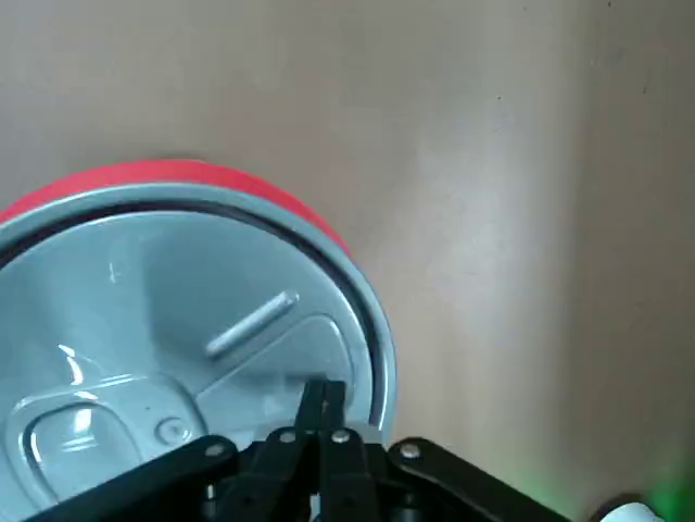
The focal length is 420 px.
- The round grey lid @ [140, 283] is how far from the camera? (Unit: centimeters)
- Approximately 14.1 cm.
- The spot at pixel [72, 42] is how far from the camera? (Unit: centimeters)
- Approximately 27.8 cm.
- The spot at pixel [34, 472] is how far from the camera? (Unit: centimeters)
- Approximately 14.2 cm.
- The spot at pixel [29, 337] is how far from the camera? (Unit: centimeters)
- Approximately 13.6 cm.
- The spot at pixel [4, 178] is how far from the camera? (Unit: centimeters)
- Approximately 28.1 cm.
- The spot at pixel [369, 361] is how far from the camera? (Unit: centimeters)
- Approximately 16.7 cm.
